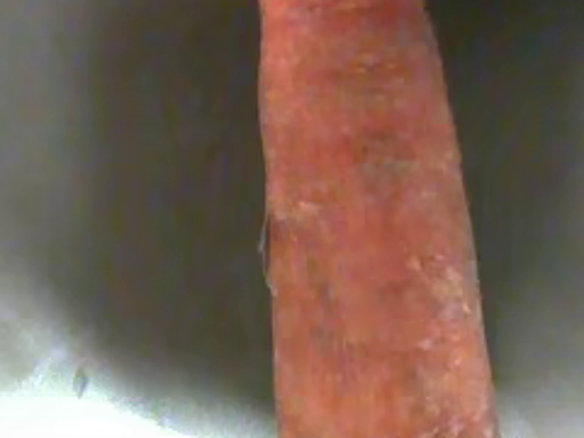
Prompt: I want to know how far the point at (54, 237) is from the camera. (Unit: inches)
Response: About 4.1 inches

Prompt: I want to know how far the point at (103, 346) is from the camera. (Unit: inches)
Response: About 4.2 inches

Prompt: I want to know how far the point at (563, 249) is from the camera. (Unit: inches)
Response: About 4.2 inches

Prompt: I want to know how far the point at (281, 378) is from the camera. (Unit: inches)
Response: About 3.4 inches

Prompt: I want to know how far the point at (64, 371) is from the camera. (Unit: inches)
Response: About 4.2 inches

